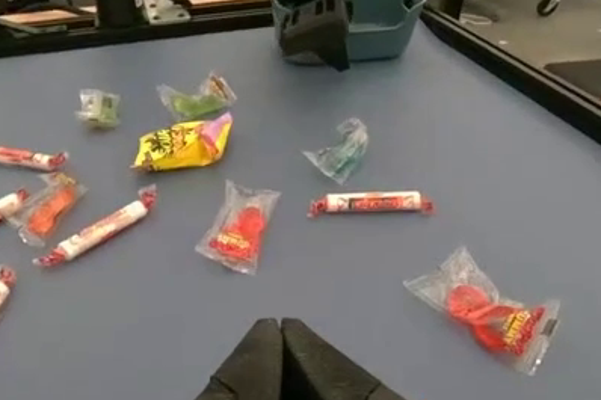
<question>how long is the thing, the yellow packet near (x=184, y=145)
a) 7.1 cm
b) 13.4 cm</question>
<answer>a) 7.1 cm</answer>
